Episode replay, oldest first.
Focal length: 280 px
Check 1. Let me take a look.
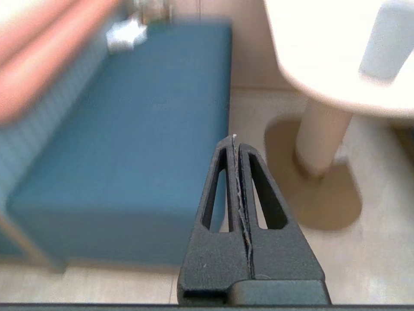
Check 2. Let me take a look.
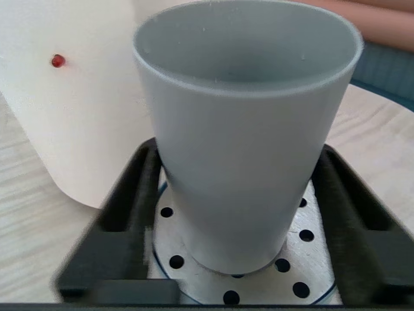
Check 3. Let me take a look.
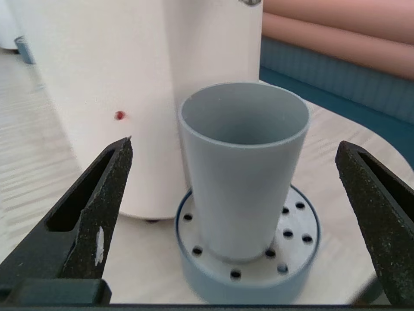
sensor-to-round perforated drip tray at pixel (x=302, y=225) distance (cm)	24
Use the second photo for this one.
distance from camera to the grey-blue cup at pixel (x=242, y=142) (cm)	8
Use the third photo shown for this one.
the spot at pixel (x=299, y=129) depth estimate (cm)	19
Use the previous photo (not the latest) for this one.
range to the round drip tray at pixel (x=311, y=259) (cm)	17
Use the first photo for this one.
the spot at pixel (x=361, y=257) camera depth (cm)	101
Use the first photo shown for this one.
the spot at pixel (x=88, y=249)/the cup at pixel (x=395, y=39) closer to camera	cup at pixel (x=395, y=39)
